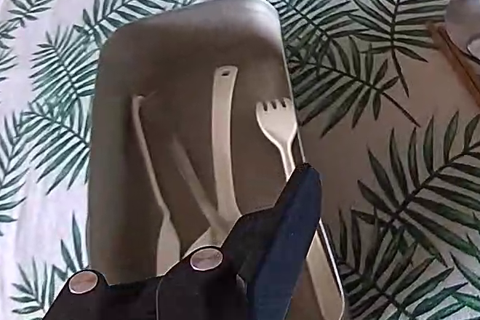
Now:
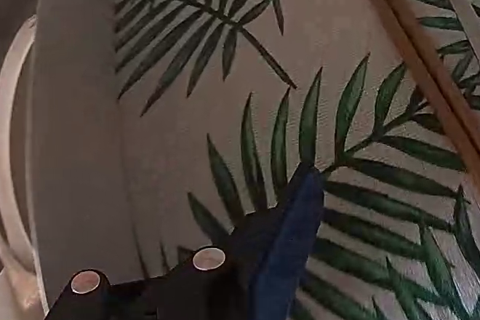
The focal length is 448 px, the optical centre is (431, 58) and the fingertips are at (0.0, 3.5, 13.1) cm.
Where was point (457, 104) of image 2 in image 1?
out of view
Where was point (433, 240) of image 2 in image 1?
out of view
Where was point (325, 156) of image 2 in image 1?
[438, 161]
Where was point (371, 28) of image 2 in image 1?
[461, 95]
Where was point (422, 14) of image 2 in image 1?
out of view
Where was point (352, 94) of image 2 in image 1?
[452, 129]
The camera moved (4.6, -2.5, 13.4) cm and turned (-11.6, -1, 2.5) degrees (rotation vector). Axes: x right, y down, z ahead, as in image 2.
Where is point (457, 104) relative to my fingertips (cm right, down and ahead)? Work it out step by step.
Same point in image 1: out of view, so can't triangulate
Estimated depth ≈ 15.0 cm
Right of the camera = (x - centre x) * depth / focal length = (457 - 431) * 15.0 / 448 = 0.9 cm
Down from the camera = (y - centre y) * depth / focal length = (104 - 58) * 15.0 / 448 = 1.5 cm
From the fingertips = (right, down, depth) - fingertips = (0.9, 1.5, 15.0) - (0.0, 3.5, 13.1) = (0.9, -2.0, 1.9) cm
Would the fingertips close on that exact spot? no
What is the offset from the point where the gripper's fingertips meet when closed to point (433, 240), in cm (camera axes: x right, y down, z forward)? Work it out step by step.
Same point in image 1: out of view, so can't triangulate
Estimated depth ≈ 13.1 cm
Right of the camera ≈ 0.1 cm
Down from the camera ≈ 5.6 cm
From the fingertips = (right, down, depth) - fingertips = (0.1, 5.6, 13.1) - (0.0, 3.5, 13.1) = (0.1, 2.1, 0.0) cm
Would the fingertips close on that exact spot? no
